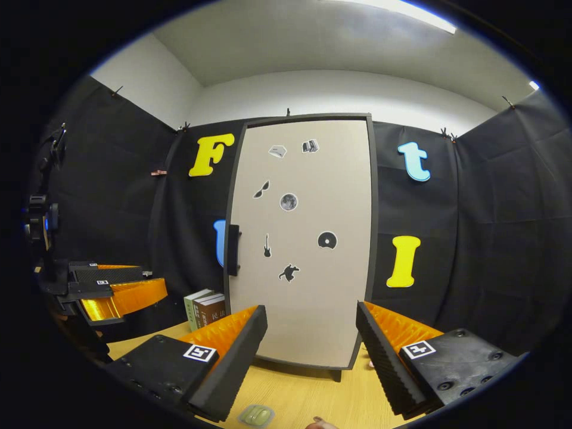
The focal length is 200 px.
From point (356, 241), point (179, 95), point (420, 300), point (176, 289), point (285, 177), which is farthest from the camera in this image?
point (179, 95)

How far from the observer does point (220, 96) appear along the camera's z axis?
1.282 meters

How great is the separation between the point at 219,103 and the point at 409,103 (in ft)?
4.701

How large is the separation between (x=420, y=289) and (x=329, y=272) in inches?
28.56

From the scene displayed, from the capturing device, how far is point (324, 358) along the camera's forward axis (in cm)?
35.7

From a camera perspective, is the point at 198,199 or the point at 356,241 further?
the point at 198,199

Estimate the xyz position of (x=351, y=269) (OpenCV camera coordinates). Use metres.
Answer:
(0.140, 0.135, 0.383)

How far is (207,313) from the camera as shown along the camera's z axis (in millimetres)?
543

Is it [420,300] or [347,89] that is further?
[347,89]

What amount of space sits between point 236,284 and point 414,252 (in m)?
0.818

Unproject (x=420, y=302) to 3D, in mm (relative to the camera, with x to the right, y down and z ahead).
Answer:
(685, 523, 709)

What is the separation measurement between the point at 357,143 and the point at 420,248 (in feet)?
2.322

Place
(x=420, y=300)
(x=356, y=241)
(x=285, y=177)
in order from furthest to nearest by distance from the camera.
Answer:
(x=420, y=300) → (x=285, y=177) → (x=356, y=241)

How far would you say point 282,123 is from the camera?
1.611 feet

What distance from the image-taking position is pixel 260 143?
0.493 m

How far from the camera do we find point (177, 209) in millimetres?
1061

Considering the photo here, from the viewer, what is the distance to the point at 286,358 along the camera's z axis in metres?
0.382

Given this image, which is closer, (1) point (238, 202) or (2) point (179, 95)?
(1) point (238, 202)

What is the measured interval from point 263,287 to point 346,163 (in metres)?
0.391

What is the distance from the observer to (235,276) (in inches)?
17.79

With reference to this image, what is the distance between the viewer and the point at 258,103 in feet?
3.796

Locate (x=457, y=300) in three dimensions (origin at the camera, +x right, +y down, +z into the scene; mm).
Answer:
(849, 496, 577)

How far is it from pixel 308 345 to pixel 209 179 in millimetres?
1035
